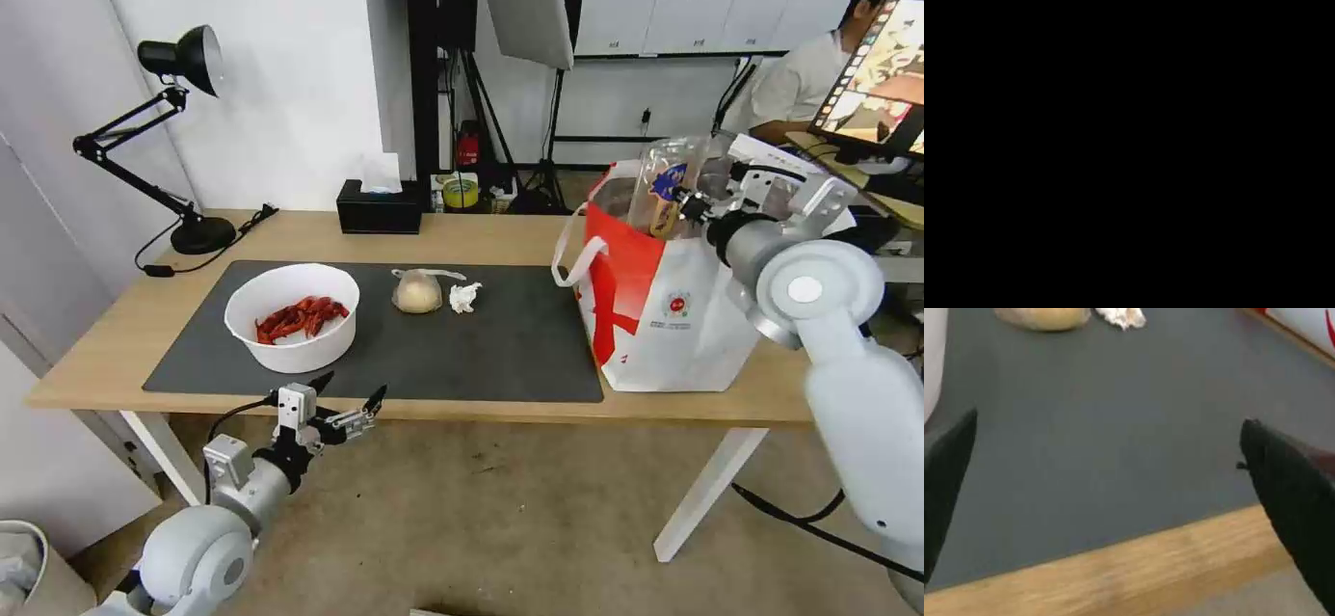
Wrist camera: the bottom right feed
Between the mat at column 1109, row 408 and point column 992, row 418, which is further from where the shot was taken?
Looks like the mat at column 1109, row 408.
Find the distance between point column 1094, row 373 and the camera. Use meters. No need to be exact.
That's 0.30 meters.
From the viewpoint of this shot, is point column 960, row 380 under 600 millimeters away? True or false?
true
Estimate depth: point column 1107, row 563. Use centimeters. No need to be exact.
The camera is 18 centimeters from point column 1107, row 563.
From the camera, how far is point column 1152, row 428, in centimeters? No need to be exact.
Roughly 27 centimeters.
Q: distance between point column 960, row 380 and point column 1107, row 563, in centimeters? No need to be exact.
Roughly 17 centimeters.
